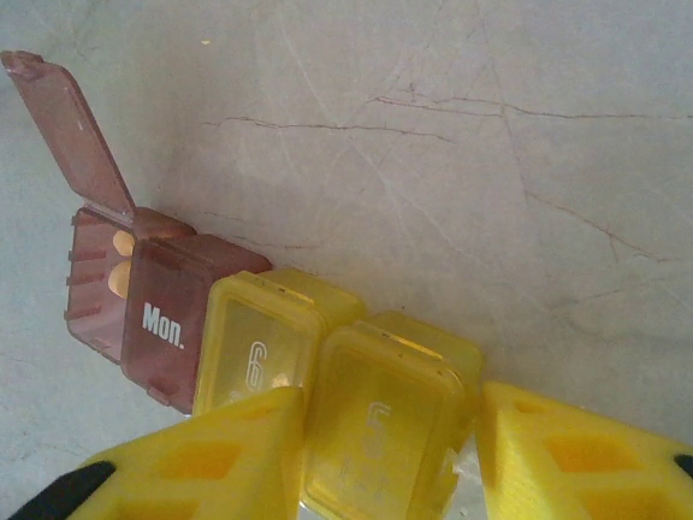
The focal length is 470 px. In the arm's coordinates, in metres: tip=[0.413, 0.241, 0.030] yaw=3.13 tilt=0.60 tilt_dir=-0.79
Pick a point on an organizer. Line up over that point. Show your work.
Organizer: at (259, 337)
Going straight down, the gripper lands at: (386, 411)
Gap right in the picture ≈ -0.025 m
Gap up in the picture ≈ 0.014 m
Picture right, in the arm's axes = (cos(yaw), sin(yaw)) = (cos(3.13), sin(3.13)) = (-1.000, 0.012)
Picture up, in the arm's axes = (-sin(yaw), cos(yaw)) = (-0.012, -1.000)
Move = gap right · picture right + gap up · picture up = -0.025 · (-1.000, 0.012) + 0.014 · (-0.012, -1.000) = (0.025, -0.014) m
New position = tip + move = (0.413, 0.241) + (0.025, -0.014) = (0.438, 0.227) m
Distance to move = √(0.025² + (-0.014)²) = 0.029 m
Lined up before the move (within 0.02 m)? 0.029 ≥ 0.02, so no
